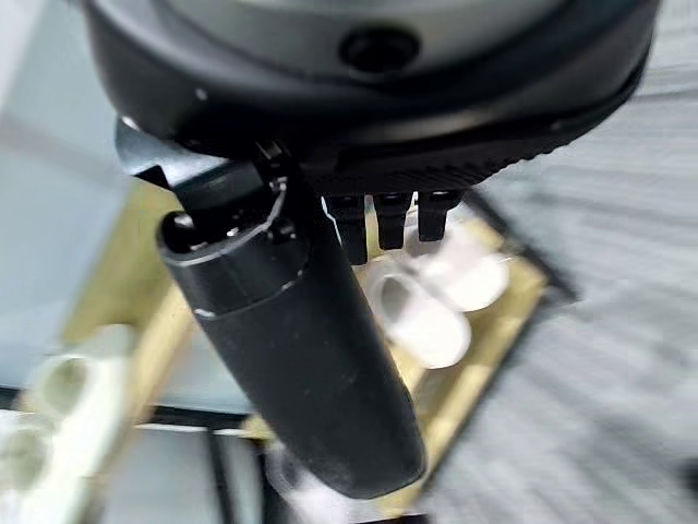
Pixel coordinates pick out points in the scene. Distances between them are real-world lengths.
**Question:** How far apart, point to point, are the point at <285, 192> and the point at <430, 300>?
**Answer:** around 456 mm

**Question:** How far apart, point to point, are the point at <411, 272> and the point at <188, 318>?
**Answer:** around 343 mm

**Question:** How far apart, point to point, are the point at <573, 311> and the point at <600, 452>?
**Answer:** around 243 mm

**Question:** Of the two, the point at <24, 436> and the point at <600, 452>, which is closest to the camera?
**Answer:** the point at <24, 436>

